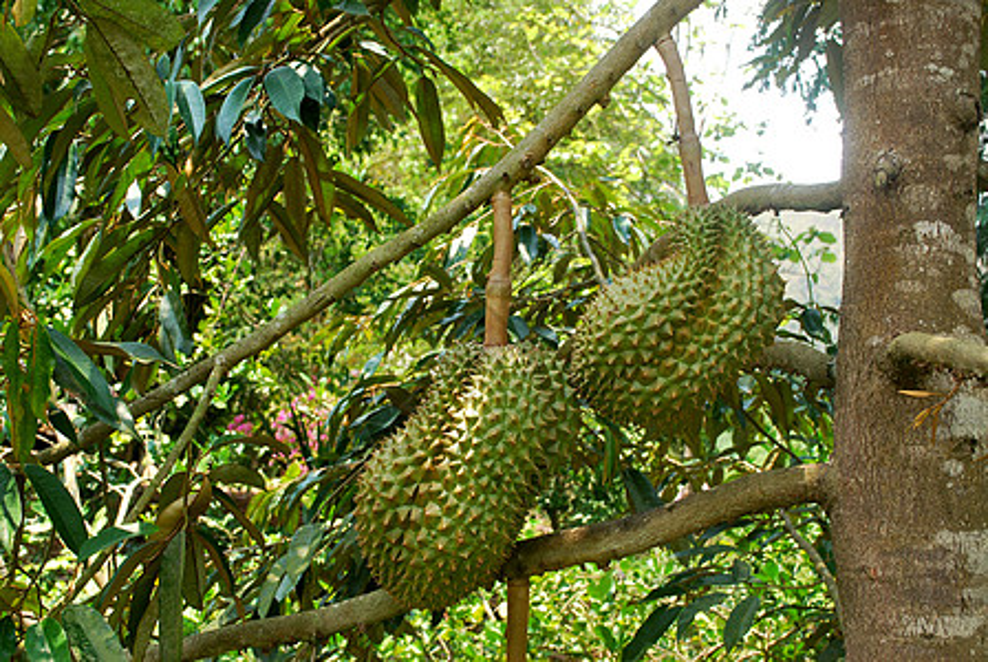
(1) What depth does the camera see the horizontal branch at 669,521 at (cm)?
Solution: about 117.2 cm
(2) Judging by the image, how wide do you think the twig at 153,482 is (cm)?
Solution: about 0.9 cm
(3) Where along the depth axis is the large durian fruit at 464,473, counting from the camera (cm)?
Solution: about 123.9 cm
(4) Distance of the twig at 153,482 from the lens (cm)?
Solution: about 110.4 cm
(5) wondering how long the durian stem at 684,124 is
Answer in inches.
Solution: about 6.6 in
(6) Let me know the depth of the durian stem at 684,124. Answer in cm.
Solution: about 132.5 cm
